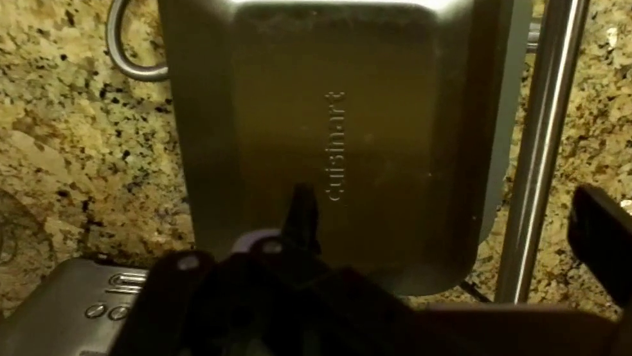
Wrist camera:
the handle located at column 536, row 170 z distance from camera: 9.6 in
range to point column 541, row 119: 9.2 in
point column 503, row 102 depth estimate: 12.4 in
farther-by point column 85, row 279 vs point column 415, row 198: 8.2 in
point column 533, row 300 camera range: 21.2 in
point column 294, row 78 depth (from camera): 11.5 in
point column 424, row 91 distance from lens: 11.4 in
